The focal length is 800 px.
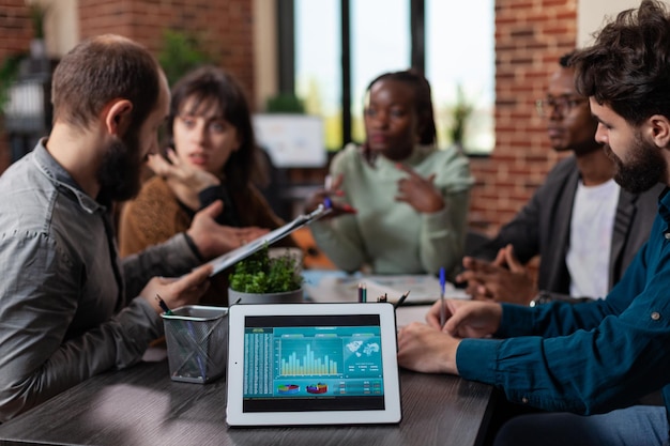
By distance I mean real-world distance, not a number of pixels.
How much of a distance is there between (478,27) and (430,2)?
410mm

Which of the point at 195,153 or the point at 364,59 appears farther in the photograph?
the point at 364,59

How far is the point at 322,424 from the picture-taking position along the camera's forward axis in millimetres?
1209

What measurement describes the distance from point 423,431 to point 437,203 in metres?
1.31

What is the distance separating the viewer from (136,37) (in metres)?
5.21

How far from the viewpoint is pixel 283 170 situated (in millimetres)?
5758

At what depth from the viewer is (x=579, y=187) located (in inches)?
97.6

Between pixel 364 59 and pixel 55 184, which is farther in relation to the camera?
pixel 364 59

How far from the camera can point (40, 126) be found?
429cm

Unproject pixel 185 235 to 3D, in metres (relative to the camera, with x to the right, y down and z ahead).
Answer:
(-0.38, 0.03, 2.06)

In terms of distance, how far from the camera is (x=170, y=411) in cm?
127

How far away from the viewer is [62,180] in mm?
1594

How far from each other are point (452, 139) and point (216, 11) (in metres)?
2.01

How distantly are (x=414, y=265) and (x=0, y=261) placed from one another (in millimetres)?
1410

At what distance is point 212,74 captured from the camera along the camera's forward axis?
2.45 meters

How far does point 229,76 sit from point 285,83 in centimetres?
402

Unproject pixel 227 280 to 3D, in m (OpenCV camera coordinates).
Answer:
(-0.27, 0.14, 1.98)

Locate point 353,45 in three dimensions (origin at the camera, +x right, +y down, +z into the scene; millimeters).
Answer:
(143, -1359, 6117)

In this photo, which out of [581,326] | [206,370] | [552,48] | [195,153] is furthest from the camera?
[552,48]

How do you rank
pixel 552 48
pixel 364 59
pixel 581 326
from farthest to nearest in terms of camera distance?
pixel 364 59 > pixel 552 48 > pixel 581 326

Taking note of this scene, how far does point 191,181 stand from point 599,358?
133 cm

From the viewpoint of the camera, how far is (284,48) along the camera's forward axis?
641cm

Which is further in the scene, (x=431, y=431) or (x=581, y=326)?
(x=581, y=326)
